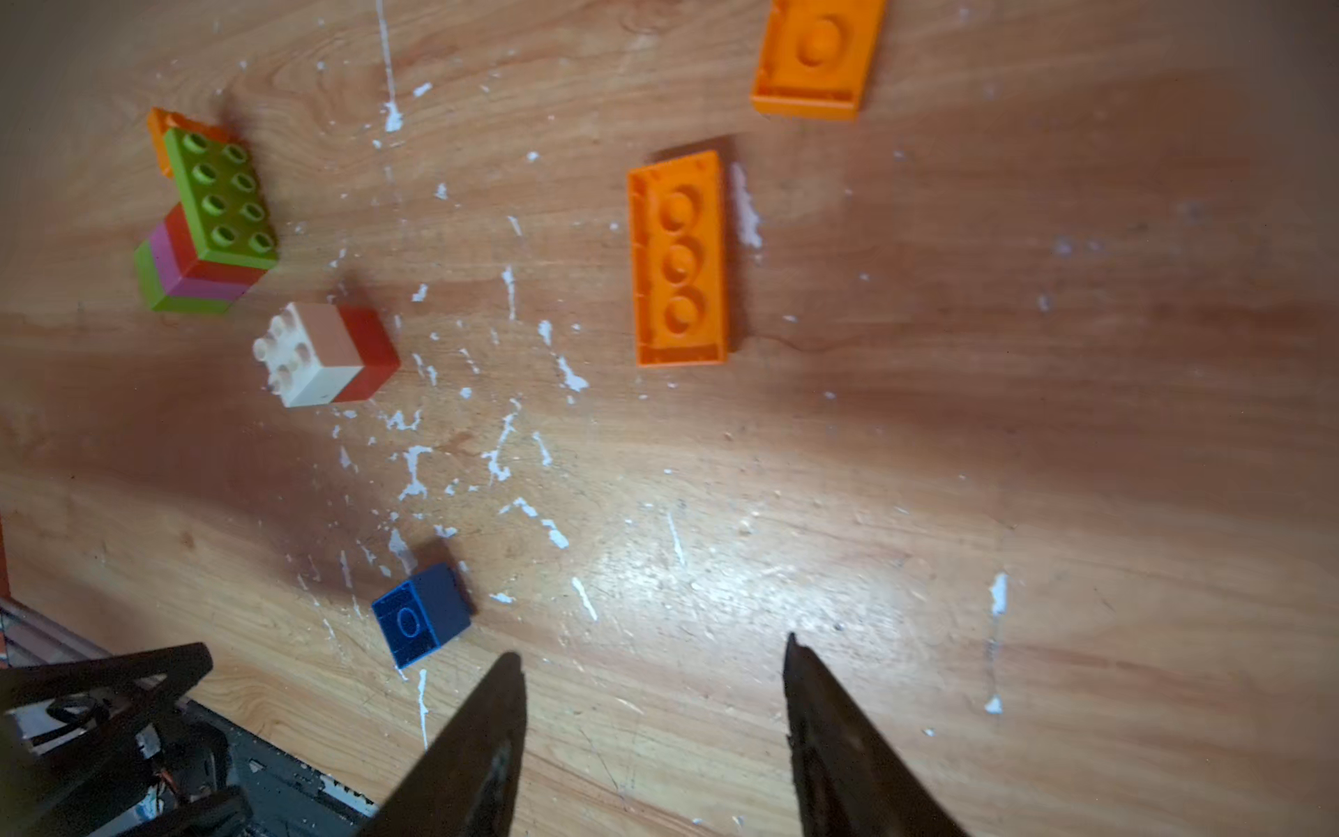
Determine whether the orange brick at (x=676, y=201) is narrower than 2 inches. yep
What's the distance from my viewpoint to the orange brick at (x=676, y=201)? 6.3 inches
